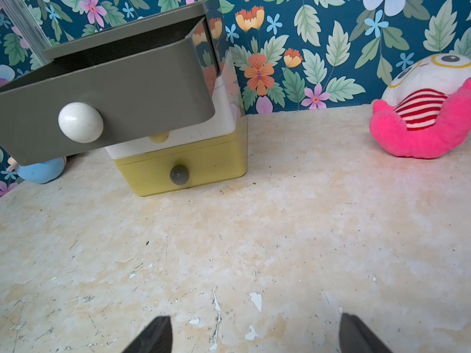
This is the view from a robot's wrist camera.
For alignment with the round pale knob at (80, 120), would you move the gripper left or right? left
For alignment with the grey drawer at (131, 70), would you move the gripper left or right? left
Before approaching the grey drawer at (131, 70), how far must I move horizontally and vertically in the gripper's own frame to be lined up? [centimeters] left by 9.0, then up by 8.8
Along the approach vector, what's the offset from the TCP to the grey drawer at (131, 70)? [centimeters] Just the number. 13.3
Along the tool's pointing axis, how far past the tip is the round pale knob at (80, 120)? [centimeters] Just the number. 12.1
